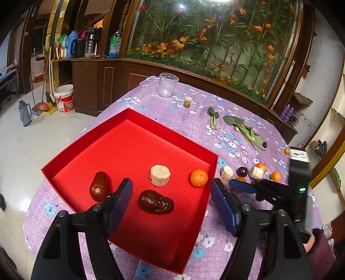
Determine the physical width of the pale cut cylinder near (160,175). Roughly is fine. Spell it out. three centimetres
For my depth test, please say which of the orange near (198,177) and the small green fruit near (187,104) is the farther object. the small green fruit
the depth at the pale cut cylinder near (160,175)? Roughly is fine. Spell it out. twenty centimetres
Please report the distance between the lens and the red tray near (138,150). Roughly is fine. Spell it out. twenty-five centimetres
